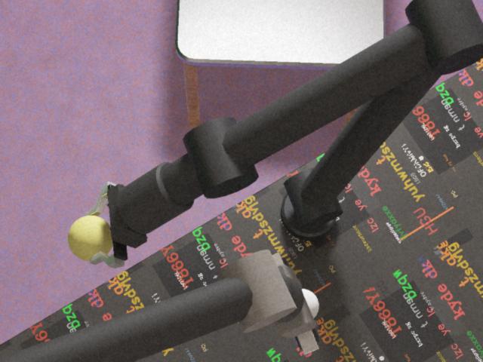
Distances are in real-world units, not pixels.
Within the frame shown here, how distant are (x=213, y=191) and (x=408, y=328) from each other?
552 millimetres

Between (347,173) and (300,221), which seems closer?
(347,173)

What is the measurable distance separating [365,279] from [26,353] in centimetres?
83.8

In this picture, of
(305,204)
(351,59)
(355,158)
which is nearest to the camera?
(351,59)

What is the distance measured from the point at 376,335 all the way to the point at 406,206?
20.8 centimetres

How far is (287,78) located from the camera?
8.979 ft

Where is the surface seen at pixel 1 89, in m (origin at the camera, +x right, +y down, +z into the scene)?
(-0.600, -0.229, 2.716)

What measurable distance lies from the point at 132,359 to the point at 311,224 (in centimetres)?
66.6

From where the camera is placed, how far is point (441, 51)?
3.526ft

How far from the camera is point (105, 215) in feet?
8.631

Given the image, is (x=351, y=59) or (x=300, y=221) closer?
(x=351, y=59)

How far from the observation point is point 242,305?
1.014 metres

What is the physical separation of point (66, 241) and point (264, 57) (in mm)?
711

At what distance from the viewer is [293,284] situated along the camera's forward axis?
1116 millimetres

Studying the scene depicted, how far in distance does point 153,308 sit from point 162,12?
1.890m

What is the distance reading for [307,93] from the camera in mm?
1155

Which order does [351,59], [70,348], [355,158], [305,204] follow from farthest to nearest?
[305,204]
[355,158]
[351,59]
[70,348]

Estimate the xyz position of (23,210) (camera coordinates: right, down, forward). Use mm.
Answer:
(-528, 70, 2631)

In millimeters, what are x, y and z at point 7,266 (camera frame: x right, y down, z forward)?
(-558, 204, 2592)

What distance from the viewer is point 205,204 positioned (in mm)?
2642

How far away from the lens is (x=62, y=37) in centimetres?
275.8

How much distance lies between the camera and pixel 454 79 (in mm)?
1752

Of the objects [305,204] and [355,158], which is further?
[305,204]
